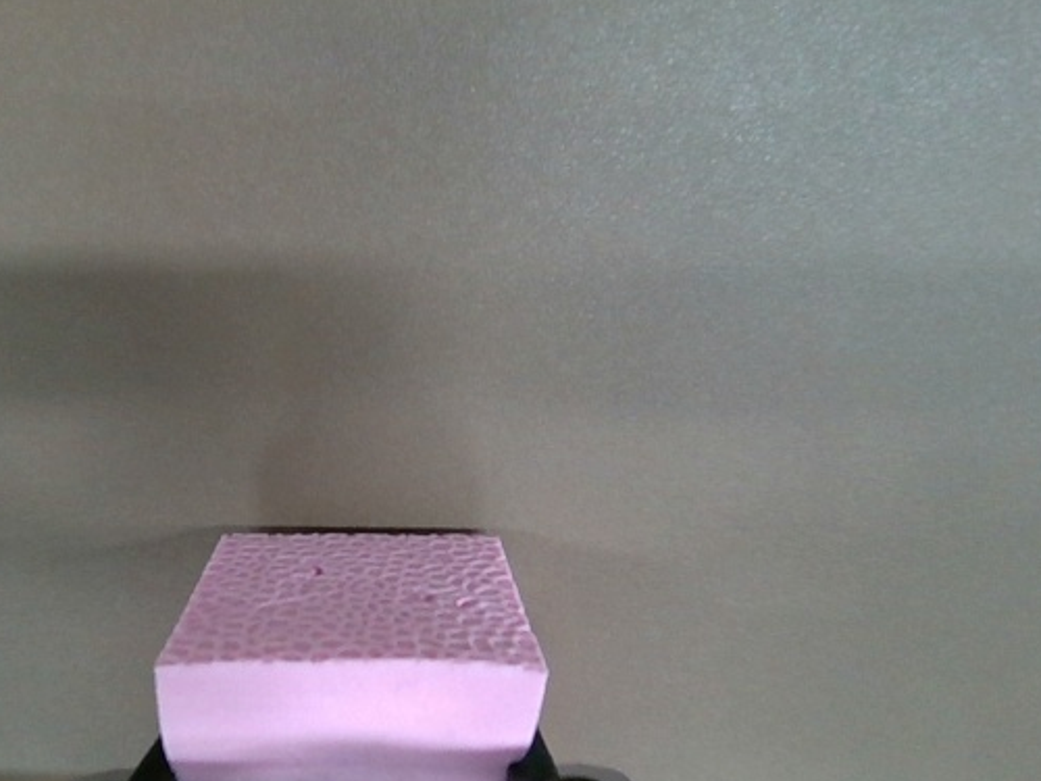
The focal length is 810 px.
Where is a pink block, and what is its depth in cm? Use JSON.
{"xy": [350, 679], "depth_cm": 12.1}
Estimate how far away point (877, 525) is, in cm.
18.2
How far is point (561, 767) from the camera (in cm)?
19.9
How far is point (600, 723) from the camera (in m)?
0.20
